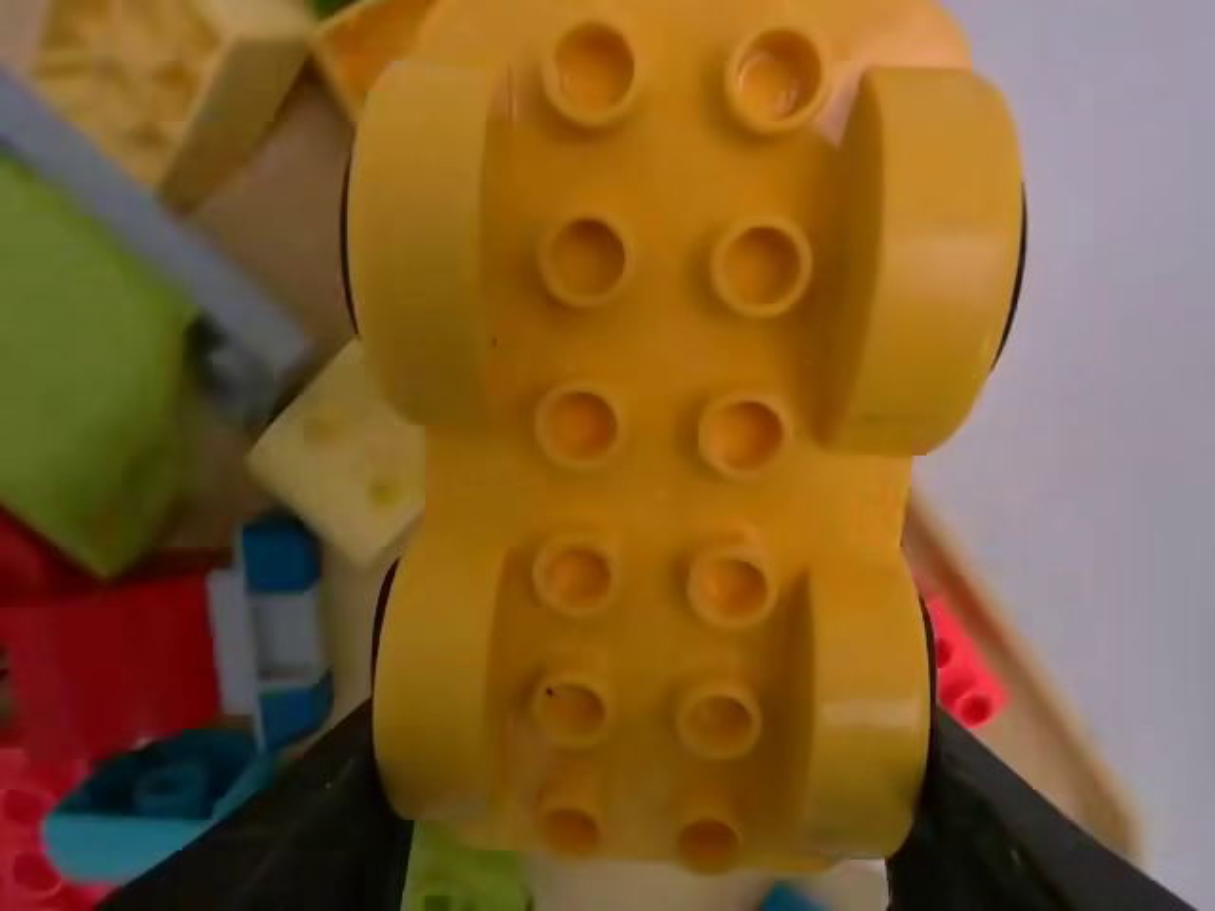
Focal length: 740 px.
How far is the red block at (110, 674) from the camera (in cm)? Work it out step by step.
Physical span: about 3.3 cm
Edges: (99, 589), (121, 751)
Span in the image = sqrt((121 - 99)^2 + (751 - 589)^2) = 163 px
Distance = focal length * physical span / span in the image = 740 * 3.3 / 163 = 15.0 cm
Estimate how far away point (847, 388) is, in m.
0.068
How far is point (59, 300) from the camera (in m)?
0.109
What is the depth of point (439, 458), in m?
0.079
